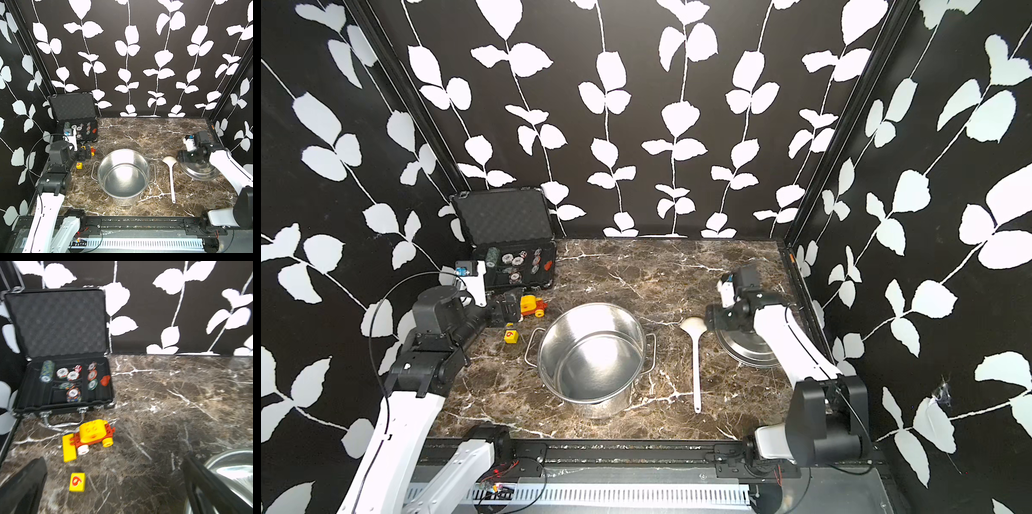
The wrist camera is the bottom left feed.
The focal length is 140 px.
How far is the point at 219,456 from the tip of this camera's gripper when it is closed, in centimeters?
19.9

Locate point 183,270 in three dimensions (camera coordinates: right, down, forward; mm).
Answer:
(169, -327, 432)

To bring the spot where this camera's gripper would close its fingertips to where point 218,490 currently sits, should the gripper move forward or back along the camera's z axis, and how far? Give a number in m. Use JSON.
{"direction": "back", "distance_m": 0.022}

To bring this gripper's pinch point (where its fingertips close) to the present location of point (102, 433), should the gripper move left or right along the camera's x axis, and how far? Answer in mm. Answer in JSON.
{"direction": "left", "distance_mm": 49}

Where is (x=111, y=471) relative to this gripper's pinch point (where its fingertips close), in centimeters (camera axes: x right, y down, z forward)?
(-2.8, 14.0, 24.7)

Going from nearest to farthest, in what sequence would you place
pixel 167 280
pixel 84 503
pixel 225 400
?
pixel 84 503
pixel 167 280
pixel 225 400

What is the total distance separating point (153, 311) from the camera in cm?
51.4

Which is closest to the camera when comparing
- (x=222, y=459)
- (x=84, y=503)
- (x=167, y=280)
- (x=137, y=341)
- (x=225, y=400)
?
(x=222, y=459)

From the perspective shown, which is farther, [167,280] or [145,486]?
[167,280]

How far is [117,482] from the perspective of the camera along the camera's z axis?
0.331 metres

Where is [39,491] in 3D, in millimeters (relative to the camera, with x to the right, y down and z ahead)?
(-53, 59, 84)

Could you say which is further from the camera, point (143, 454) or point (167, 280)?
point (167, 280)

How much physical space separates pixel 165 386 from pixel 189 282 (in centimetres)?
31.6

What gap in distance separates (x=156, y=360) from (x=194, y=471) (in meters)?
0.535

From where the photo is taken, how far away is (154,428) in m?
0.419

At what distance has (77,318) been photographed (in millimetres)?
448

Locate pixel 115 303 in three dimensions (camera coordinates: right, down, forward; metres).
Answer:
(-0.040, -0.271, 0.481)

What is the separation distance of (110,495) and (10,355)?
1.502ft

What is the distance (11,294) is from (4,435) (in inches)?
15.09

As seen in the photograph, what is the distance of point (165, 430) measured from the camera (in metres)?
0.420

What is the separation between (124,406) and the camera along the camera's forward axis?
17.79 inches

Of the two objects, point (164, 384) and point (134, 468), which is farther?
point (164, 384)

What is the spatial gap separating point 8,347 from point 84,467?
393mm

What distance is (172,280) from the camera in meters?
0.449

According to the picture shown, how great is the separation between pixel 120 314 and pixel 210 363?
0.407 m

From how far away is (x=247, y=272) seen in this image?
451mm

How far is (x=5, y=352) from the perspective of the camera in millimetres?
384
